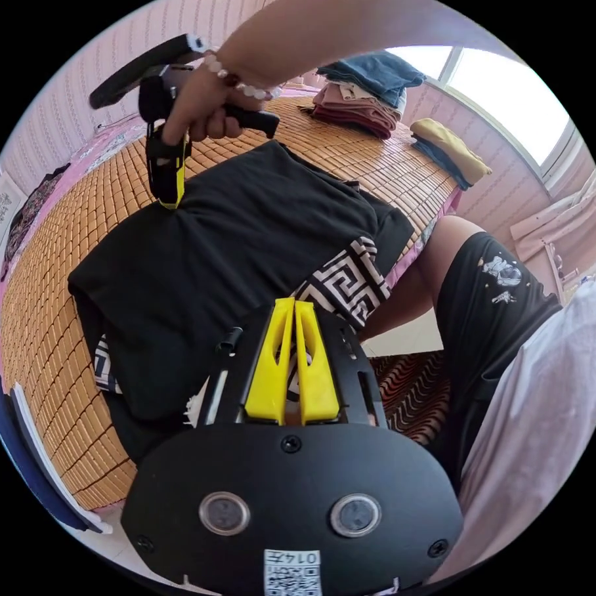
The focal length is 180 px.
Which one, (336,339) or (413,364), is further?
(413,364)

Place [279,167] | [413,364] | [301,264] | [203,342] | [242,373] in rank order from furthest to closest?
1. [413,364]
2. [279,167]
3. [301,264]
4. [203,342]
5. [242,373]

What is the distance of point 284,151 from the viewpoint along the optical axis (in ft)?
0.808

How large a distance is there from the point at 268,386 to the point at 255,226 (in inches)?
6.76

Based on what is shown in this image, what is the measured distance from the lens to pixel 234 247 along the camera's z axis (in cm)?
17.9

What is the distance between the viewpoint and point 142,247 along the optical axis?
0.533ft

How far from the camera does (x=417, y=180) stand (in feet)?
1.117

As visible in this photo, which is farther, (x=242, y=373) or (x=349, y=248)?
(x=349, y=248)

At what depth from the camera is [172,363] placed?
0.130m

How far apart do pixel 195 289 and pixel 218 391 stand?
0.396ft

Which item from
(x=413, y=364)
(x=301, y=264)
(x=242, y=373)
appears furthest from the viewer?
(x=413, y=364)

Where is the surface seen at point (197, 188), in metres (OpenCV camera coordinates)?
(-0.134, -0.147, 0.201)

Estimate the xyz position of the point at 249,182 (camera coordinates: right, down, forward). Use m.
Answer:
(-0.065, -0.154, 0.215)

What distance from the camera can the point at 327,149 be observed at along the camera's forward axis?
32.2 cm

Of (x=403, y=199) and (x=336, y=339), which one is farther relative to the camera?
(x=403, y=199)

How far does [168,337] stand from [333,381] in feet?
0.474

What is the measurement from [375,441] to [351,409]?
0.64 inches

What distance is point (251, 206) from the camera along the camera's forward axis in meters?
0.201

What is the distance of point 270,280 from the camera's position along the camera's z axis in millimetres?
172

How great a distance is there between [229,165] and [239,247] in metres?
0.158

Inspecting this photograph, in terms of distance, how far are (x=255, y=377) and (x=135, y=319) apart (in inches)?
5.85

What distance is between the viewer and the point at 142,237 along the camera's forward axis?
0.167 m

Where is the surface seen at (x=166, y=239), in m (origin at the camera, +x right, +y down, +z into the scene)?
(-0.147, -0.066, 0.170)
